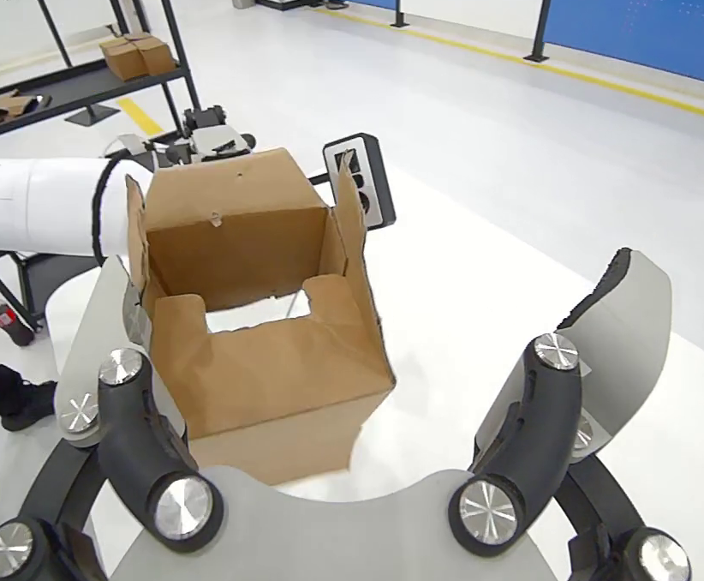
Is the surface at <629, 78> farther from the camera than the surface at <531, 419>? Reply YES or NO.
YES

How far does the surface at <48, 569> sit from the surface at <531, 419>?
approx. 78 millimeters

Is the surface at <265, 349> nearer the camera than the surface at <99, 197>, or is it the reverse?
the surface at <265, 349>

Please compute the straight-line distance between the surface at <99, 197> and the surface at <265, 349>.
approx. 243 millimeters

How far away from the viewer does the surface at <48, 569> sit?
approx. 65 millimeters

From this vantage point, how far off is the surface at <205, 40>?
approx. 3353 millimeters

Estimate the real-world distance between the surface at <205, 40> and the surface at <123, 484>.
approx. 4145 millimeters

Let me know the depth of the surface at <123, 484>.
approx. 71 millimeters

